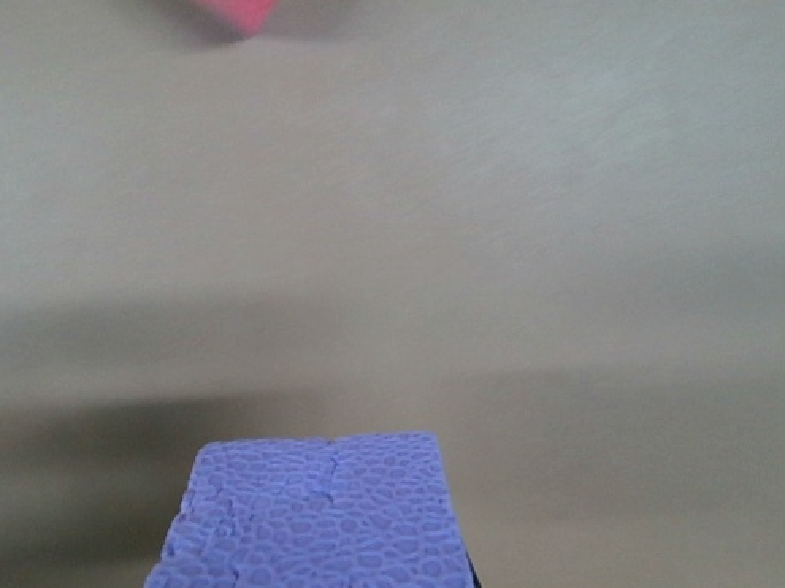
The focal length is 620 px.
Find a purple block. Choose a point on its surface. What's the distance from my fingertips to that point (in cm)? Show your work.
Where the fingertips would meet: pixel (323, 558), depth ≈ 16.4 cm
Purple block: pixel (313, 561), depth ≈ 11.4 cm
Ahead = object depth − fingertip depth = 11.4 − 16.4 = -5.0 cm
Right of the fingertips ≈ 0.1 cm
Down from the fingertips ≈ -1.8 cm
Straight-line distance = √(ahead² + right² + down²) = √((-5.0)² + 0.1² + (-1.8)²) = 5.3 cm
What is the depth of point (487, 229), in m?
0.282
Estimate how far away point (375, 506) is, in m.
0.131
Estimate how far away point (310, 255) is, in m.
0.282
